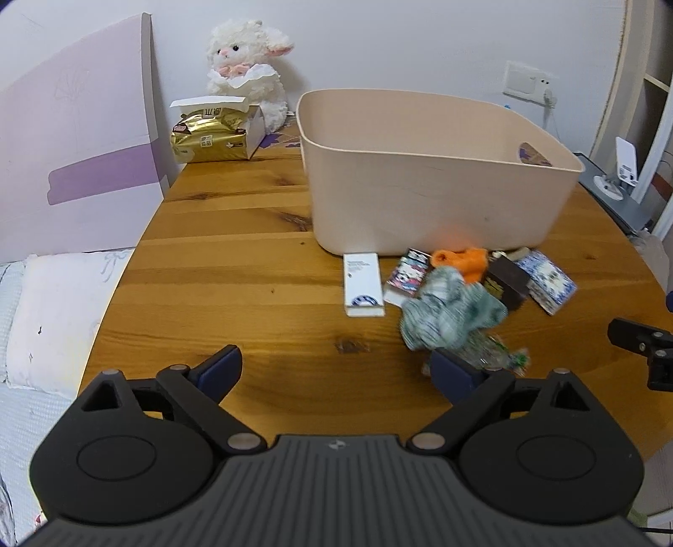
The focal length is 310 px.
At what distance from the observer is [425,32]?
19.47 inches

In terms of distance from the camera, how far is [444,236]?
28.0 cm

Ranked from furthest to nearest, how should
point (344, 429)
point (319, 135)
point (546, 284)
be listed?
1. point (319, 135)
2. point (546, 284)
3. point (344, 429)

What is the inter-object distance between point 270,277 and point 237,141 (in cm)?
26.2

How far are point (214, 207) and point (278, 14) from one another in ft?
1.435

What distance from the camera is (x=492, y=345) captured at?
21.4 centimetres

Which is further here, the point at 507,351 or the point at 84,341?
the point at 84,341

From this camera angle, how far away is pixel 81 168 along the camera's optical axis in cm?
52.3

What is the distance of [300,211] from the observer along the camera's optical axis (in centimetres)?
36.3

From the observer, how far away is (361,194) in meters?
0.241

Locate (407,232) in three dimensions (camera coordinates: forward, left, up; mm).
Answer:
(274, -62, 38)

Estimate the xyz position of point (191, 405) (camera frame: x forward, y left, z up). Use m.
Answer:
(0.072, 0.039, -0.035)

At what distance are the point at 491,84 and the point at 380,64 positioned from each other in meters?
0.275

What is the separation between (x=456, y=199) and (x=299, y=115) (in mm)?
171

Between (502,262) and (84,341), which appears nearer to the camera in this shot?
(502,262)

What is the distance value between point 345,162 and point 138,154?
1.833ft

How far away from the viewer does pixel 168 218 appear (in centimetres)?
35.7

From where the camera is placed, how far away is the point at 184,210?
36.8cm

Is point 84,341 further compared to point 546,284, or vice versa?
point 84,341

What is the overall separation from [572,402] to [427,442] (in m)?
0.054

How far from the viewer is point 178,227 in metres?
0.343

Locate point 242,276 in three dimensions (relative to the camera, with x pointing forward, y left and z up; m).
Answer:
(0.291, 0.091, -0.002)

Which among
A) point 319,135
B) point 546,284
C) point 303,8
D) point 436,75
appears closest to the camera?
point 546,284
